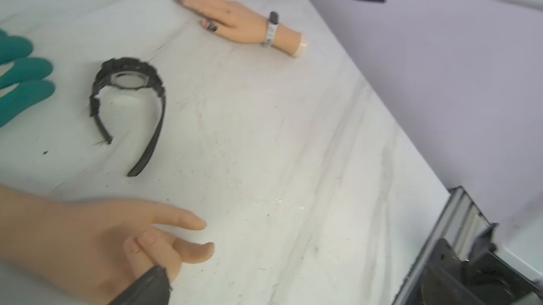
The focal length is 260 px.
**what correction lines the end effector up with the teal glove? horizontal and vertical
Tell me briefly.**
Needs 280 mm to the left and 20 mm up to point at the teal glove.

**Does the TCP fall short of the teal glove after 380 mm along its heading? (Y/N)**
N

